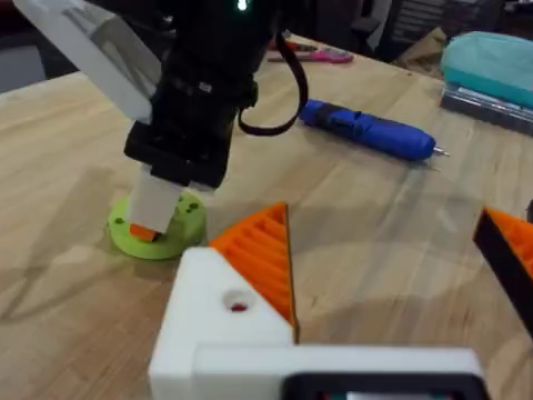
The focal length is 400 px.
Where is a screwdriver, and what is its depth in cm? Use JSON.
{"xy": [366, 126], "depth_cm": 57.1}
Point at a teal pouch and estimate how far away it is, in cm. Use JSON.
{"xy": [511, 67], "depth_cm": 72.6}
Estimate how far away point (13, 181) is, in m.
0.422
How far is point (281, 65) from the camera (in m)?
0.814
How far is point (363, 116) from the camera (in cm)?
58.4
